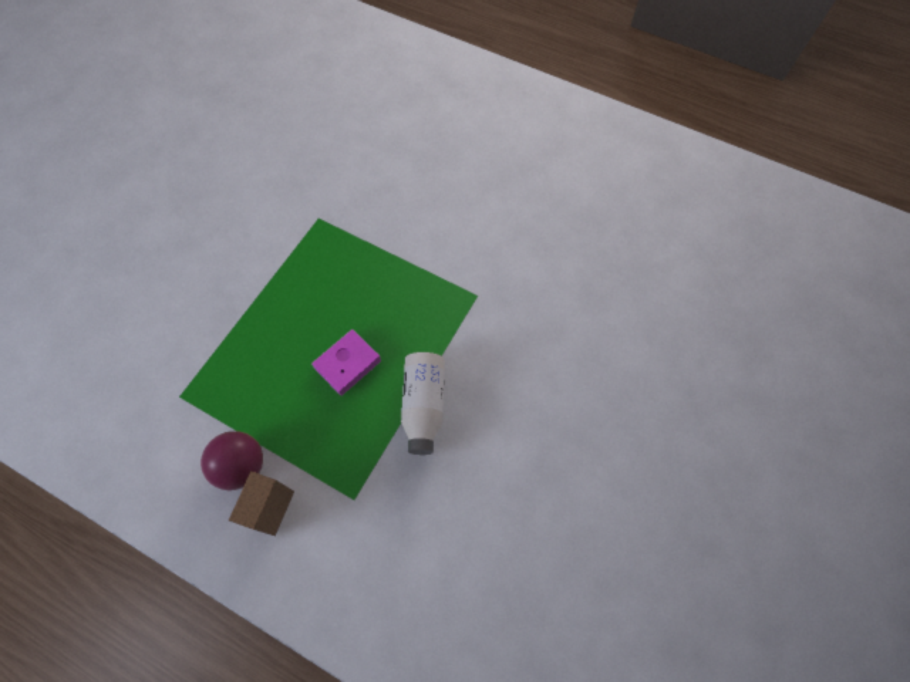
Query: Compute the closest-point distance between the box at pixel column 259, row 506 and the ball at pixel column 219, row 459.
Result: 1.0 centimetres.
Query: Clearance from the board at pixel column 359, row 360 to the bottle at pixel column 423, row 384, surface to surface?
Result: 3.4 centimetres.
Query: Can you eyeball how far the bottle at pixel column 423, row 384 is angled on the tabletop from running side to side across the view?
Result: 89 deg.
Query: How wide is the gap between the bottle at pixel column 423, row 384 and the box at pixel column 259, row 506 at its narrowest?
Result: 13.9 centimetres.
